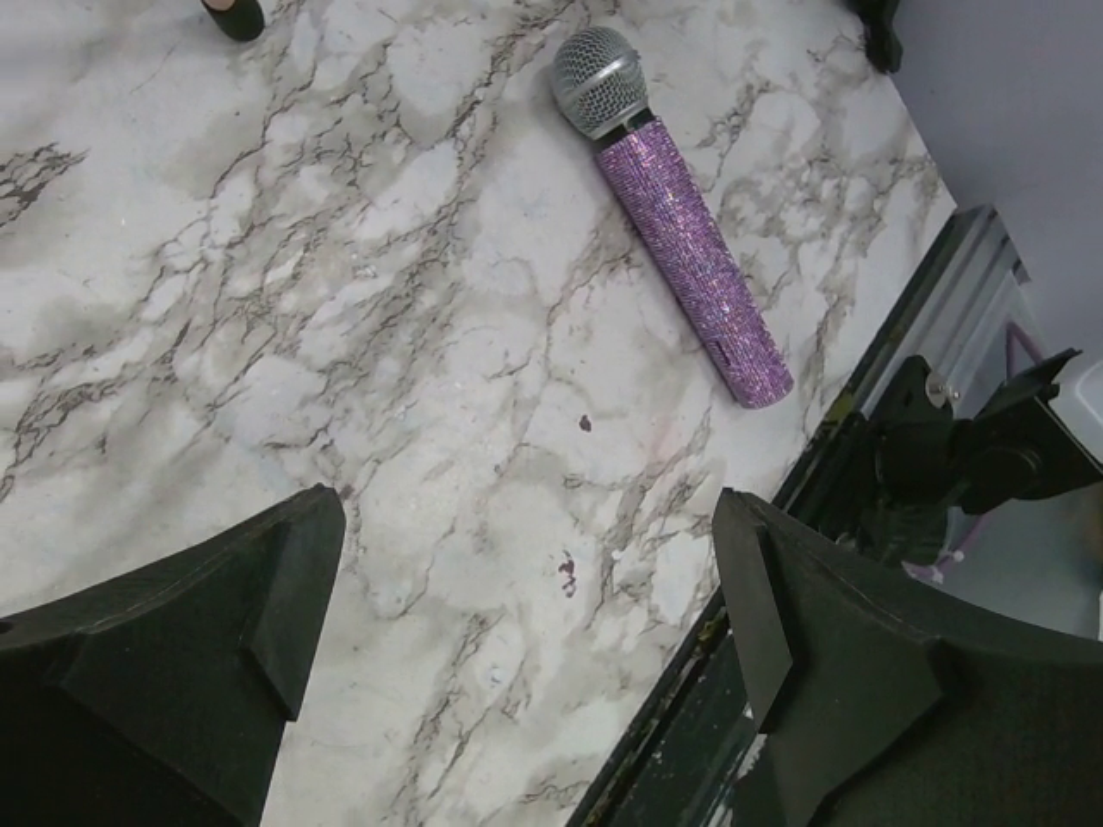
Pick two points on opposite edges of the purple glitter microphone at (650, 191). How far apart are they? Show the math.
Actual size ≈ 23.6 cm
Opposite edges: (576, 36), (754, 407)
Apparent size = √((754 - 576)² + (407 - 36)²) = 411 px
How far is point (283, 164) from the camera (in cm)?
30.3
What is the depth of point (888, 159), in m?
0.57
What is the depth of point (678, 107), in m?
0.44
